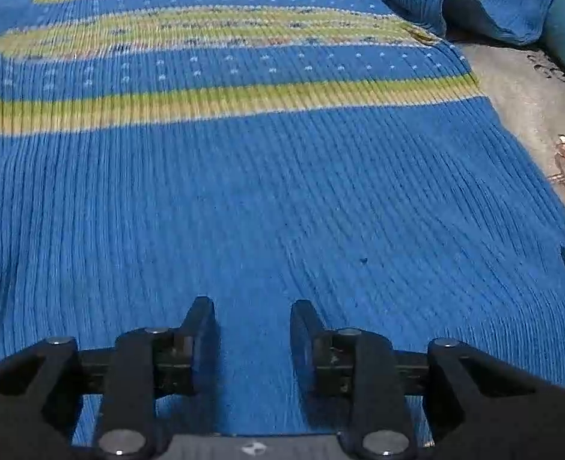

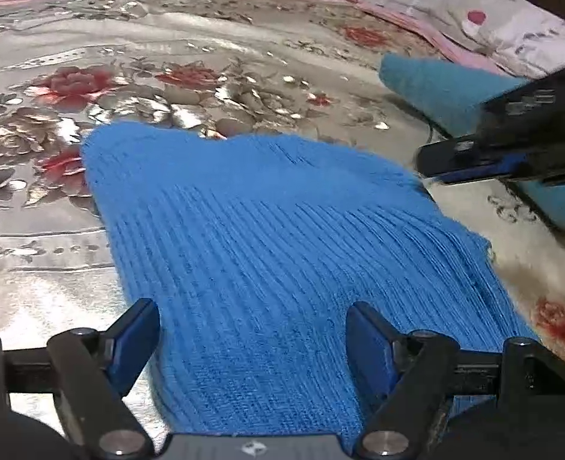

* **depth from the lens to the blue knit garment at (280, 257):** 18.8 centimetres
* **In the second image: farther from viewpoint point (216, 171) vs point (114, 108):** point (114, 108)
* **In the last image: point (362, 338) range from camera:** 12.9 centimetres
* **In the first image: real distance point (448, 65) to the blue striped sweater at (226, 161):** 19.2 centimetres
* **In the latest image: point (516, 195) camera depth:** 37.6 centimetres
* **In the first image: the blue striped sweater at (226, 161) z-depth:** 21.6 centimetres
